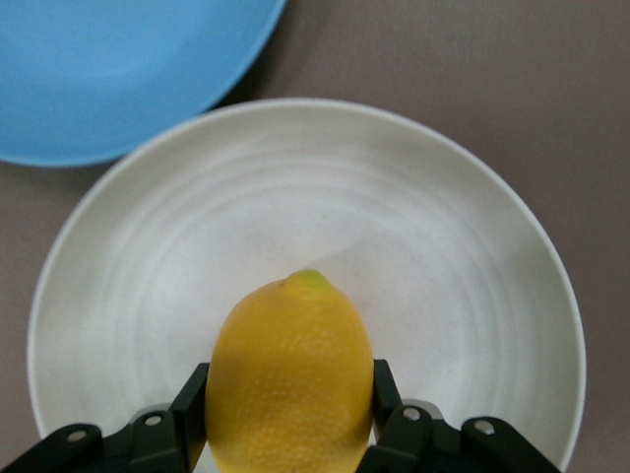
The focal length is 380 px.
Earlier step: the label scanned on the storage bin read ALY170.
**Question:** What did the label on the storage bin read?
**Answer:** ALY170

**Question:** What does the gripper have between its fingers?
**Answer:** A lemon

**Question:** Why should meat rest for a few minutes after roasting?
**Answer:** Resting helps the meat keep its juices when it is cut.

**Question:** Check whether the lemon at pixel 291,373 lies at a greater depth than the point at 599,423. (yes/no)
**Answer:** no

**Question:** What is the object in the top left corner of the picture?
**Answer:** A blue plate

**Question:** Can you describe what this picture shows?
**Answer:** A black gripper holds a yellow lemon over a whitish plate, with part of a blue plate at the top left, on a brownish-grey surface.

